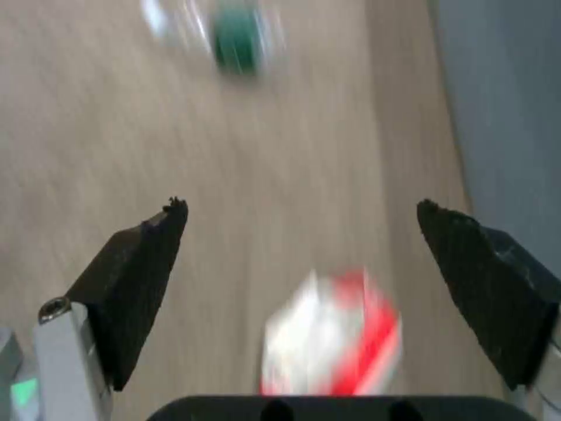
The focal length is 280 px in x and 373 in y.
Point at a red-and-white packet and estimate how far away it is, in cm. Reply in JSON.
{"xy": [333, 340], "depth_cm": 26.8}
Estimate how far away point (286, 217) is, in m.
0.328
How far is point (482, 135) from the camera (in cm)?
33.1
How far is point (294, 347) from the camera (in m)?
0.264
